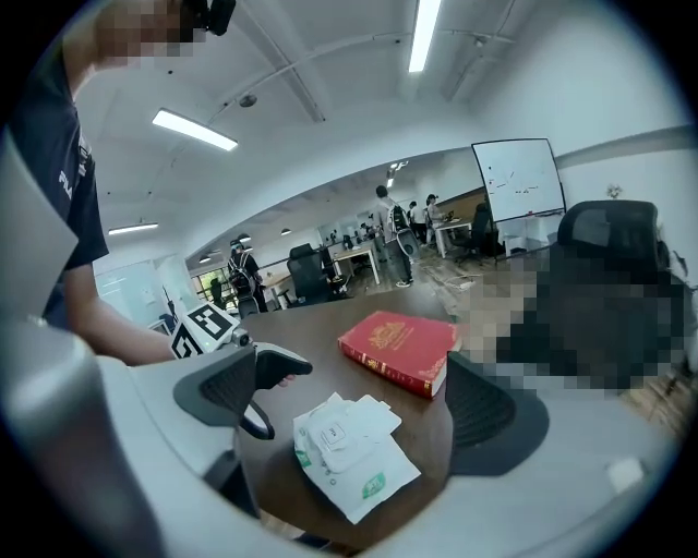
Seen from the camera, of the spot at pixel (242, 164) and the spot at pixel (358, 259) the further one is the spot at pixel (358, 259).
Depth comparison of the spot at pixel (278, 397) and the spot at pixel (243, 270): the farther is the spot at pixel (243, 270).
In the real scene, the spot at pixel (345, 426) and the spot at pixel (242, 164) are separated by 14.7 feet, point to point.
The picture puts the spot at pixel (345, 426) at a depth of 0.7 feet.
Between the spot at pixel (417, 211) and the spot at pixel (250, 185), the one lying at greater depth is the spot at pixel (417, 211).
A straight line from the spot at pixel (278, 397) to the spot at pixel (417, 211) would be 17.3 feet long.
